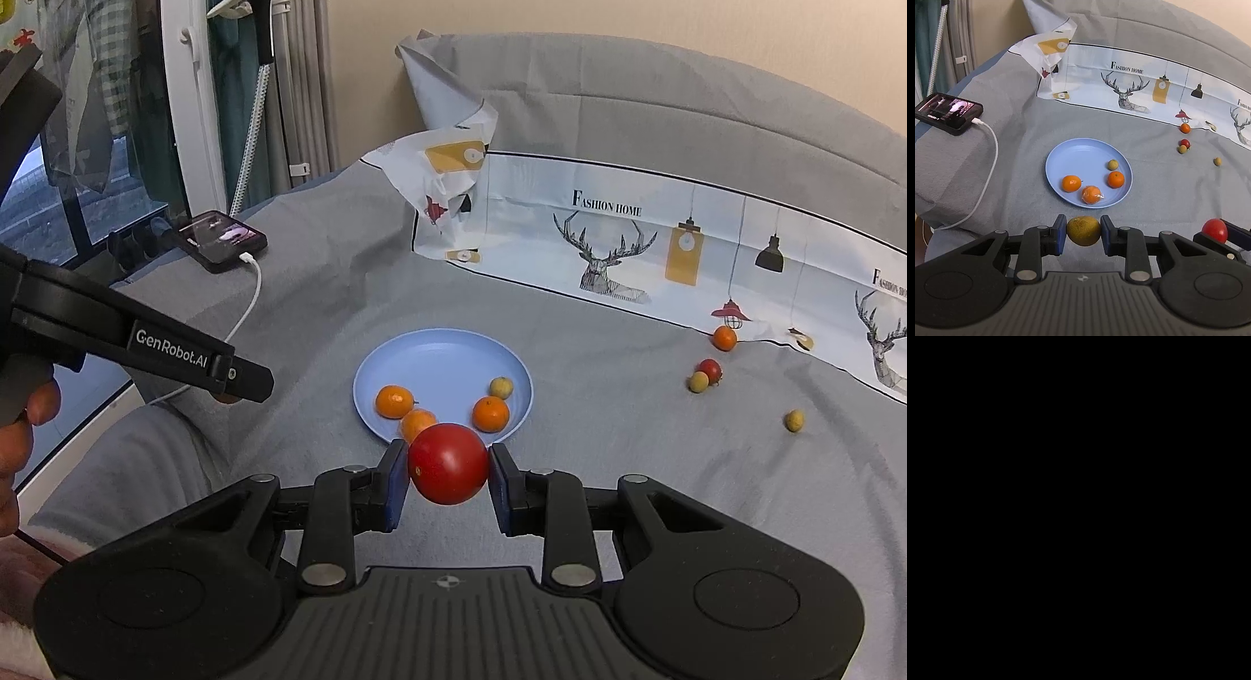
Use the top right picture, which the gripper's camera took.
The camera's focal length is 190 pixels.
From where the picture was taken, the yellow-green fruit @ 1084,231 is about 12.6 cm away.
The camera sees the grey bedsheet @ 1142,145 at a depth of 52.8 cm.
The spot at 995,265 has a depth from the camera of 6.6 cm.
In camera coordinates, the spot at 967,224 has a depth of 24.2 cm.
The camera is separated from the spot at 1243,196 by 44.4 cm.
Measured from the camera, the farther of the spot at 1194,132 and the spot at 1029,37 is the spot at 1194,132.
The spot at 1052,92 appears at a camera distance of 62.7 cm.
